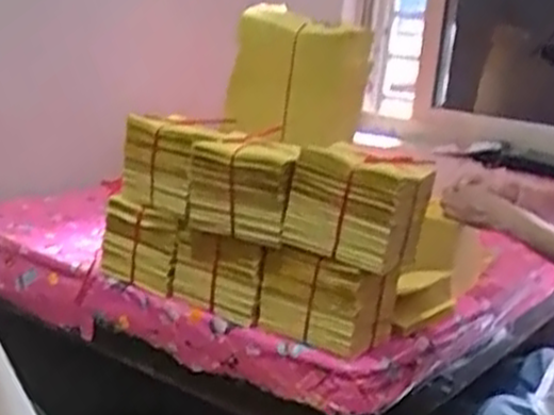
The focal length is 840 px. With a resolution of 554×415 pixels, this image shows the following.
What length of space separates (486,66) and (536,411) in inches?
59.94

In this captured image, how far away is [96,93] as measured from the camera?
2.12 metres

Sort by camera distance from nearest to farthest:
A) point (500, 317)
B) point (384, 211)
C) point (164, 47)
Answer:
point (384, 211)
point (500, 317)
point (164, 47)

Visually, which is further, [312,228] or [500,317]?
[500,317]

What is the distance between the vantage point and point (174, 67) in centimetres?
193.8

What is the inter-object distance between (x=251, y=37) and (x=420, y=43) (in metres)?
0.76

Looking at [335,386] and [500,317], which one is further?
[500,317]

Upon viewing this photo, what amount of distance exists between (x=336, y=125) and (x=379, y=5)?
0.96 metres

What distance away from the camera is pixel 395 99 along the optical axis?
7.779ft

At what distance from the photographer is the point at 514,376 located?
178.5cm

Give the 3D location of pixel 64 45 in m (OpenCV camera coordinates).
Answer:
(-0.552, -0.422, 2.167)

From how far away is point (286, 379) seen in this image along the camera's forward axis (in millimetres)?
1272

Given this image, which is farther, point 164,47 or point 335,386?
point 164,47

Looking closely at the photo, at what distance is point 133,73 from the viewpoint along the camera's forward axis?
6.695ft

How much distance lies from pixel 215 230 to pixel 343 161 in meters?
0.25

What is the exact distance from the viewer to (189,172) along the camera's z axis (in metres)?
1.32

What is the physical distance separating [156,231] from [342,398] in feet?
1.38

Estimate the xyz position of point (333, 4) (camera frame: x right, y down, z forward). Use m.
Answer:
(0.158, -0.563, 2.341)

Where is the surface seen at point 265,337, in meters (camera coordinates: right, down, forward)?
(-0.017, 0.200, 1.297)

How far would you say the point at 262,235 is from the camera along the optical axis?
1.26 m

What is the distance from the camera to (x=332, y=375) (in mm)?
1228

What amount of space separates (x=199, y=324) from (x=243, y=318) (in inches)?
3.48

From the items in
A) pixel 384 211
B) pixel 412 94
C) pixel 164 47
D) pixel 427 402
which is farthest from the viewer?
pixel 412 94
